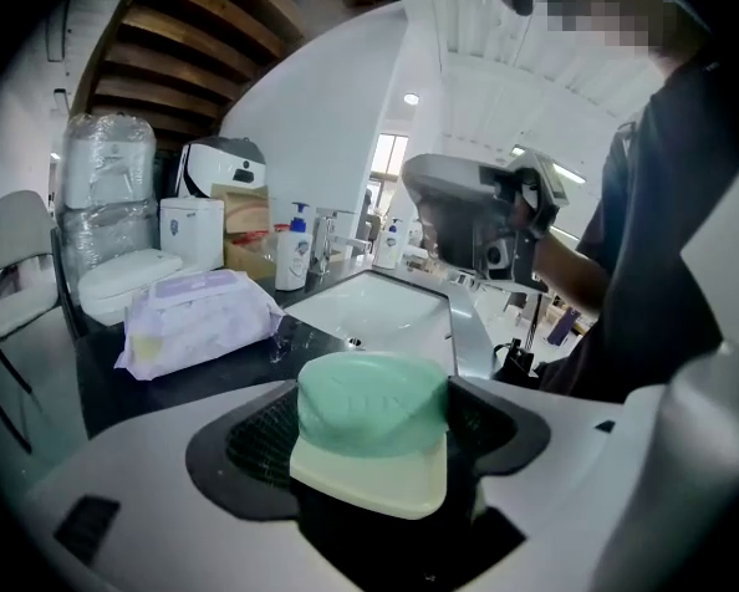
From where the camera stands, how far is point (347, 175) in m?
1.060

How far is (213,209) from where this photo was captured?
0.650 meters

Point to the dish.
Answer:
(377, 479)

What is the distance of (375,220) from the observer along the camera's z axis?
2.397m

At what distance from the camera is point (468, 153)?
7.924 feet

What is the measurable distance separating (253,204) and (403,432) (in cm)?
120.4

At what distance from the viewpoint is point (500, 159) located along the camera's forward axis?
2234mm

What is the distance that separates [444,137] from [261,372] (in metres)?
3.750

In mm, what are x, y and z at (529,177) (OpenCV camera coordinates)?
(145, -106, 121)

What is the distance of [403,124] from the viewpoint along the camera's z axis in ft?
9.738

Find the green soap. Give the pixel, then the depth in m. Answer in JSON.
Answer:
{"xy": [372, 399], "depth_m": 0.077}

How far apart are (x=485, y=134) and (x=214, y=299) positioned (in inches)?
142.60

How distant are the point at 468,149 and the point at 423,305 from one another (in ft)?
11.085

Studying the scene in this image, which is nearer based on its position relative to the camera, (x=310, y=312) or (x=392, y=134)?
(x=310, y=312)

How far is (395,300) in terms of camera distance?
1.658ft

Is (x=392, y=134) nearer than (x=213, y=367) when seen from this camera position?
No

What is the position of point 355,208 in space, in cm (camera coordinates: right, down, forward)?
(-9.0, -55.8, 112.3)

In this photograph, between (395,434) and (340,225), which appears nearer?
(395,434)

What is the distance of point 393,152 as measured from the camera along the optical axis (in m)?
3.229
